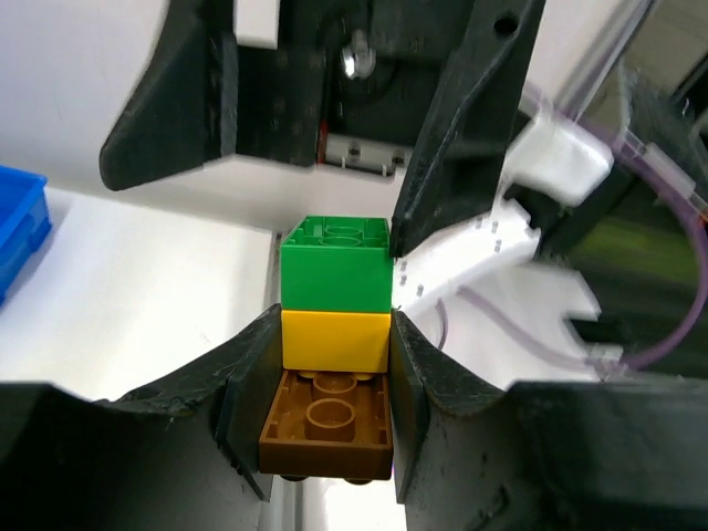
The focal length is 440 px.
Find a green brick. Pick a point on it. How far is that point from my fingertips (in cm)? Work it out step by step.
Where the fingertips would meet: pixel (336, 318), depth ≈ 14.9 cm
Green brick: pixel (335, 262), depth ≈ 12.2 cm
Forward = object depth - fingertip depth = 12.2 - 14.9 = -2.7 cm
Right of the fingertips ≈ 0.1 cm
Down from the fingertips ≈ -1.9 cm
Straight-line distance = √(forward² + right² + down²) = √((-2.7)² + 0.1² + (-1.9)²) = 3.3 cm
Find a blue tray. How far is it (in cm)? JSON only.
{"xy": [25, 226], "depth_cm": 51.2}
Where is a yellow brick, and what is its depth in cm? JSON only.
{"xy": [321, 340], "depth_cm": 12.9}
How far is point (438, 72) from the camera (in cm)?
17.2
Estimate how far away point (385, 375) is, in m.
0.13
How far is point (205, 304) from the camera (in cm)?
58.7
